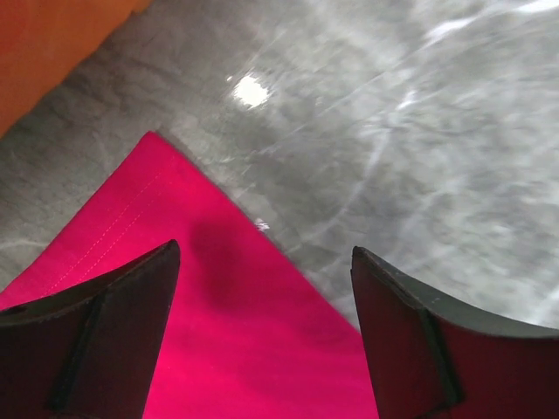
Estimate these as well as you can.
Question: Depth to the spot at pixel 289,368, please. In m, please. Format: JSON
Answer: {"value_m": 0.184}

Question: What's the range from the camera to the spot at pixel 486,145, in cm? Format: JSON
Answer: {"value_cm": 15.7}

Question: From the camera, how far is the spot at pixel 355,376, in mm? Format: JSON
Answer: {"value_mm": 186}

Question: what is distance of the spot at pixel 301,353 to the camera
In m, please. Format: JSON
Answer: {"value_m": 0.182}

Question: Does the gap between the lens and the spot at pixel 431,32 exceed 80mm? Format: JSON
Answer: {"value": true}

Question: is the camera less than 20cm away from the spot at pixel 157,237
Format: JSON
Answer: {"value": true}

